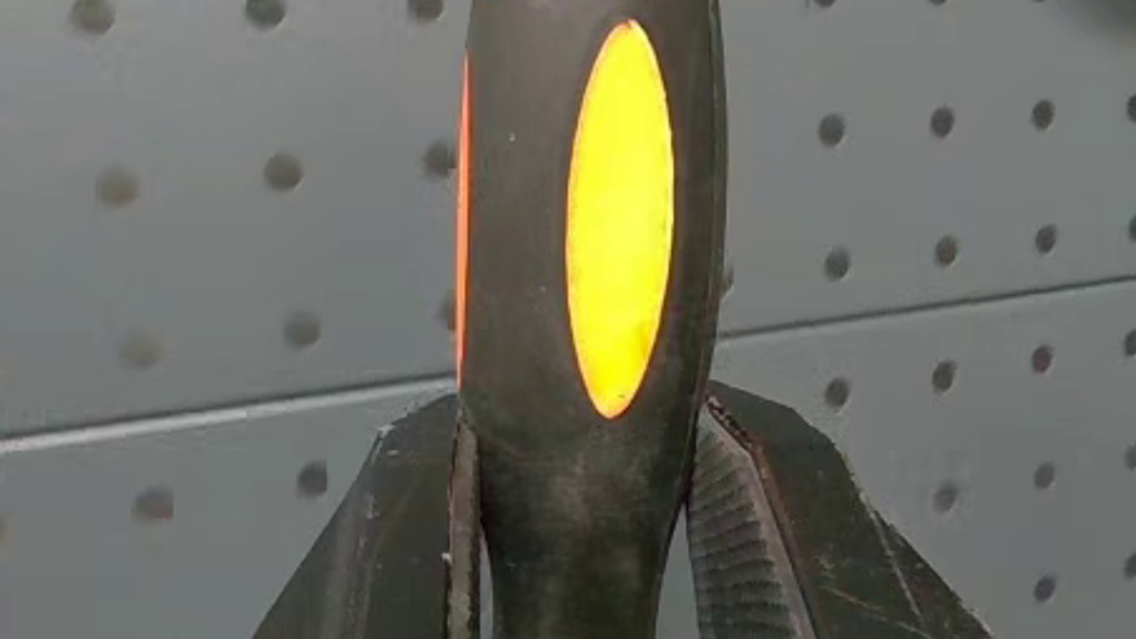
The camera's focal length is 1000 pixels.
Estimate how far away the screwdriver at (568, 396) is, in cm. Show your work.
True size ≈ 2.1 cm
Opposite edges: (460, 395), (702, 399)
Size in pixels = sqrt((702 - 460)^2 + (399 - 395)^2) = 242 px
Depth = focal length * true size / size in pixels = 1000 * 2.1 / 242 = 8.7 cm
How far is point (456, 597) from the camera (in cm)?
6.7
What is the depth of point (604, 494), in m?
0.085
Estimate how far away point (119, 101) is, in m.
0.150
